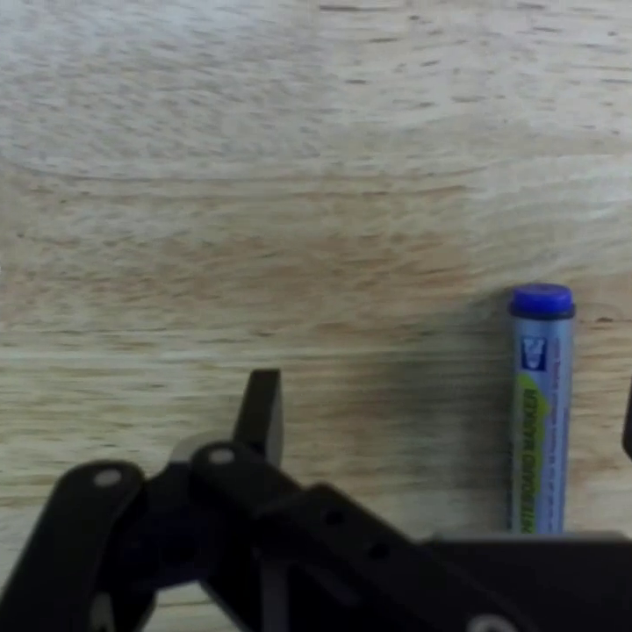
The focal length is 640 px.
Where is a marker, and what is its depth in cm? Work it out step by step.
Location: (543, 421)
Edges: (513, 408), (570, 408)
Apparent size = 570 - 513 = 57 px
True size ≈ 1.6 cm
Depth = focal length * true size / apparent size = 640 * 1.6 / 57 = 18.0 cm
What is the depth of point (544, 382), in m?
0.188
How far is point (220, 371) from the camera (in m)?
0.201
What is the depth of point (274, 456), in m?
0.136
